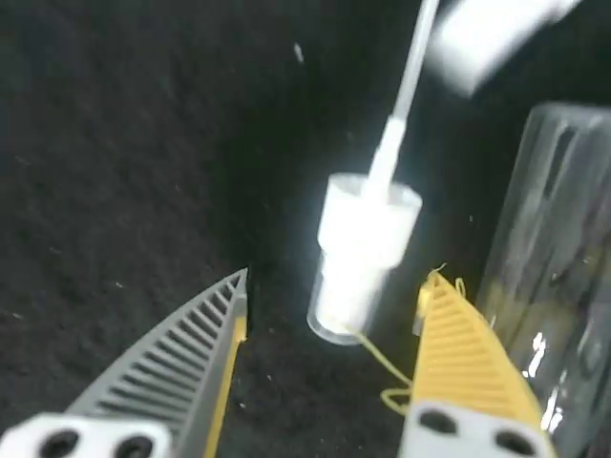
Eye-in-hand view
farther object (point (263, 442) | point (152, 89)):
Point (263, 442)
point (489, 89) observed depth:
11.5 centimetres
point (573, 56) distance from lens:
11.2 centimetres
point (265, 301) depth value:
13.3 centimetres
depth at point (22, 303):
13.6 centimetres
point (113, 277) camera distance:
13.2 centimetres
